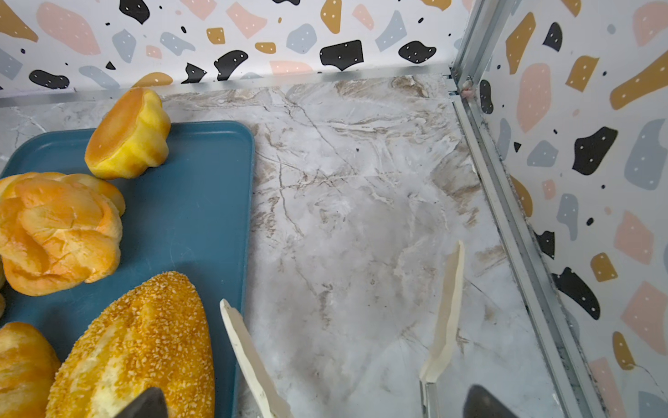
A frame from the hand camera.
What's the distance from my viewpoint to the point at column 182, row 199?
about 30.0 cm
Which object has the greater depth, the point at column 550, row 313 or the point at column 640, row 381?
the point at column 550, row 313
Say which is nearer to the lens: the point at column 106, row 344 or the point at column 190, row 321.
the point at column 106, row 344
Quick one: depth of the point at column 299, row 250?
about 28.0 cm
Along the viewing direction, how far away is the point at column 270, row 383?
about 19.0 cm
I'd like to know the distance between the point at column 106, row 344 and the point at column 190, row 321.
about 5.0 cm
